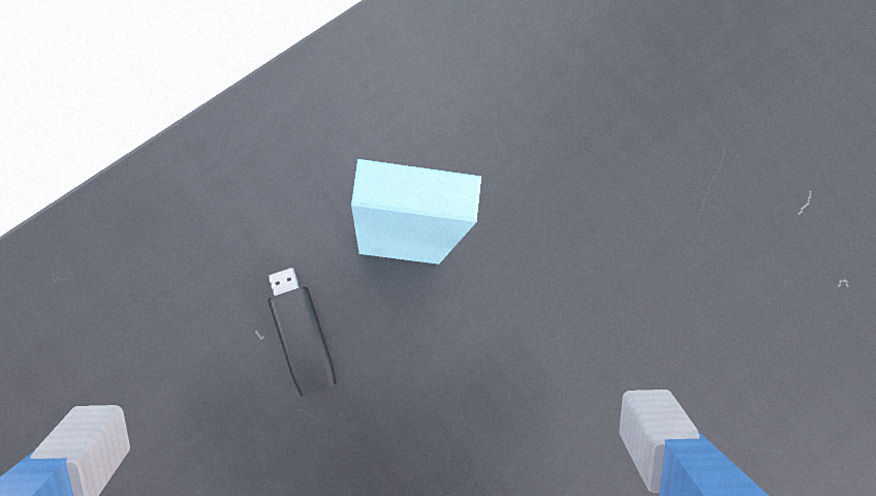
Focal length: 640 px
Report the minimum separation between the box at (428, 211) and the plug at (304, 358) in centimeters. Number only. 1.9
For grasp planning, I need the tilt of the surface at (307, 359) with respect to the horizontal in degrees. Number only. 0
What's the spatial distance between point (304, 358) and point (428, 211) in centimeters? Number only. 8.4
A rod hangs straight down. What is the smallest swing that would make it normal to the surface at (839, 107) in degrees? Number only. 0
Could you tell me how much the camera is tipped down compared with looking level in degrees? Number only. 80
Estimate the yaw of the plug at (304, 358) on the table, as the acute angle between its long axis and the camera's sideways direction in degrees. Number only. 71
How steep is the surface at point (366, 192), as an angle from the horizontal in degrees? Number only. 0
